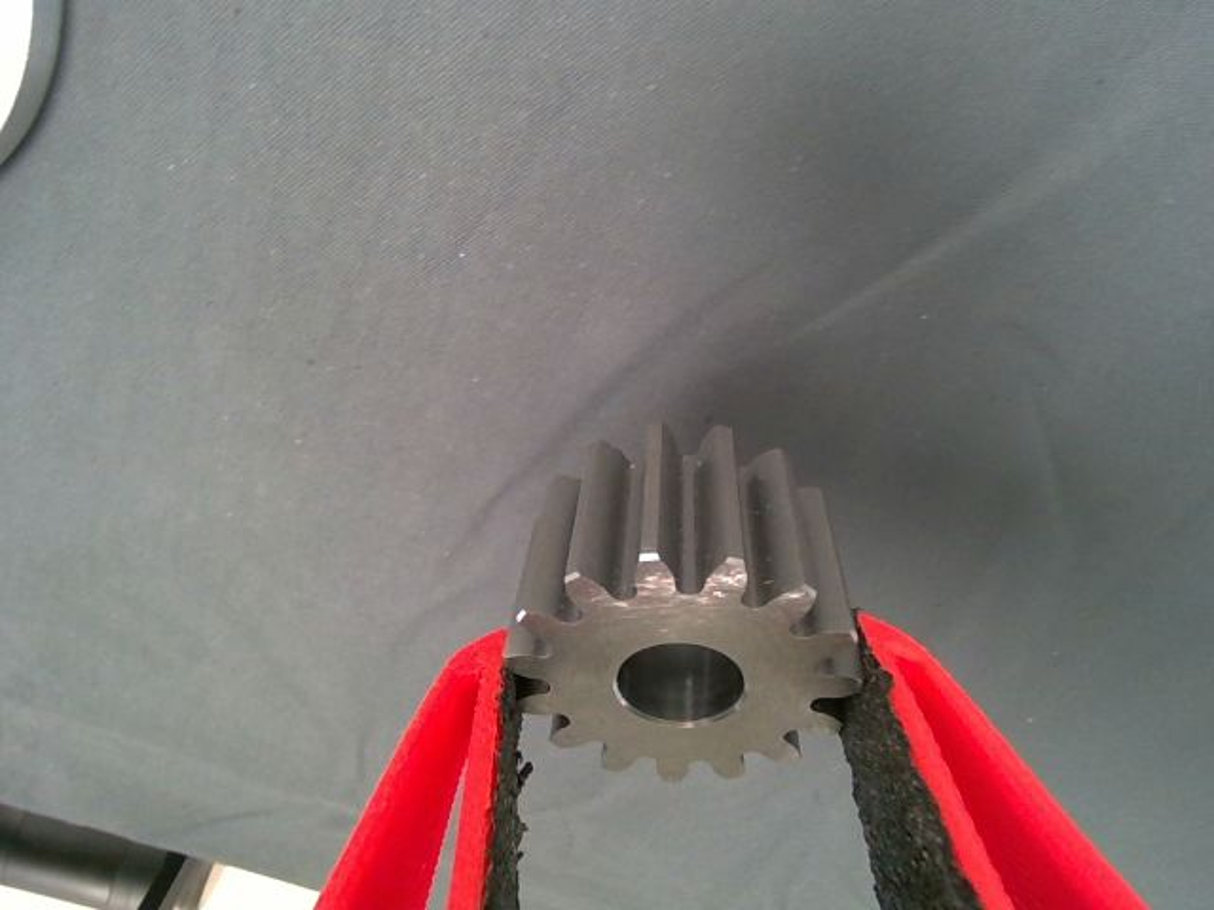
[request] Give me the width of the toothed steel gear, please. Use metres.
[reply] 0.037
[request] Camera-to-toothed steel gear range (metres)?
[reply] 0.081
